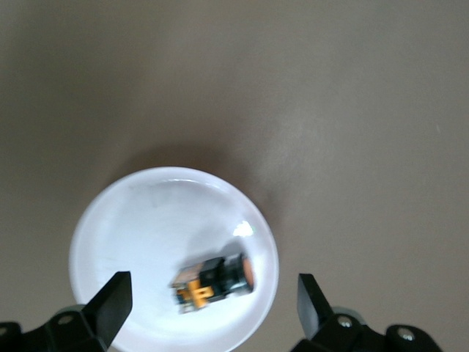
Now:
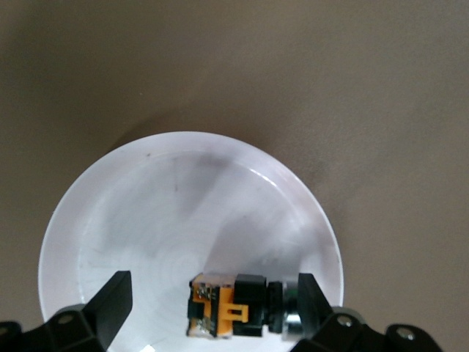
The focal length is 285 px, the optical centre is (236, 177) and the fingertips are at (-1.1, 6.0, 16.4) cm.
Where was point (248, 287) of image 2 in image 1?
[207, 273]
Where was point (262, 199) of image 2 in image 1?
[215, 206]
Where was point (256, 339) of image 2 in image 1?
[223, 300]
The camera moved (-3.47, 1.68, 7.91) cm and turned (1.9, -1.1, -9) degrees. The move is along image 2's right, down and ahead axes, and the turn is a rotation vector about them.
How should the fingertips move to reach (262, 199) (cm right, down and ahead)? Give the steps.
In image 1: (215, 206)
Lens distortion: small
With the camera's turn undone = (215, 206) rotated by (-1.9, 1.1, 9) degrees = (215, 212)
Shift in x = 215 - 262 = -47 px
Pixels from centre = 215 - 236 = -21 px
Depth = (focal length * move right - pixels from centre * move ahead) / shift = (285 * (-3.47) - (-21) * 7.91) / (-47) = (-988.95 - (-166.11)) / (-47) = -822.84 / (-47) = 17.5 cm
Right of the camera = (x - centre x) * depth / focal length = (262 - 236) * 17.5 / 285 = 1.6 cm
Down from the camera = (y - centre y) * depth / focal length = (199 - 177) * 17.5 / 285 = 1.4 cm
From the fingertips = (right, down, depth) - fingertips = (1.6, 1.4, 17.5) - (-1.1, 6.0, 16.4) = (2.7, -4.6, 1.1) cm
If I closed now, would that point be between the fingertips? no
